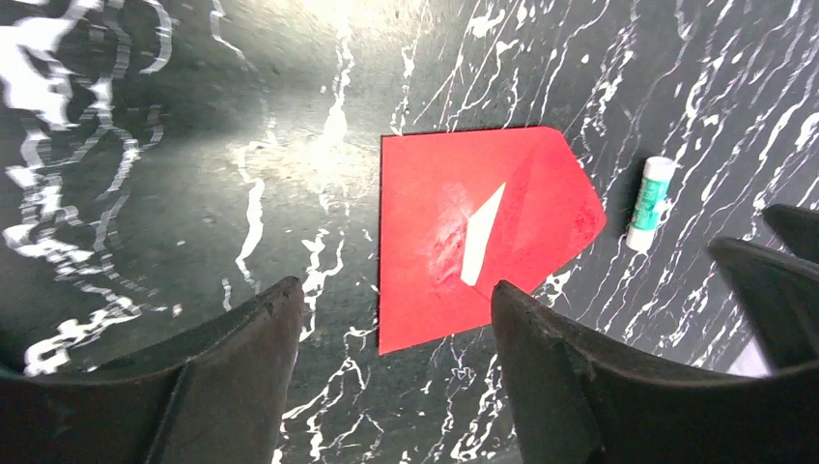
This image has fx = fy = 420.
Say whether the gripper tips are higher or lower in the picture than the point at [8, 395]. higher
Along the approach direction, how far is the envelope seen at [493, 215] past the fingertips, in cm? 11.6cm
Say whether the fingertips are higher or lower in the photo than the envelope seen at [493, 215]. lower
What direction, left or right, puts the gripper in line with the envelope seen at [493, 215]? right
